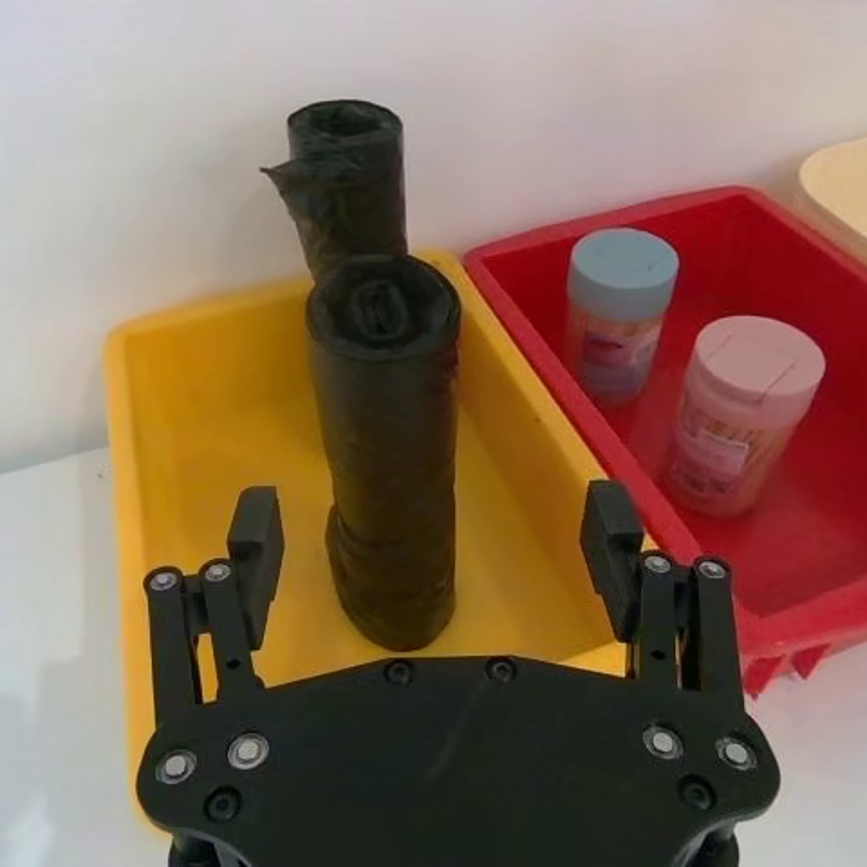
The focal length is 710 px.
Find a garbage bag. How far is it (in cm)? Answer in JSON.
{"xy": [385, 452], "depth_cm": 20.3}
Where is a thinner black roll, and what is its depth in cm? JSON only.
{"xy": [345, 172], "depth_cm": 26.3}
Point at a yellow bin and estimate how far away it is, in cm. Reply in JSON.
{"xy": [177, 434], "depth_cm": 38.6}
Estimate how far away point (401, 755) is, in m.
0.102
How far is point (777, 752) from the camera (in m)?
0.264
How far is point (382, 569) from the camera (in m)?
0.252
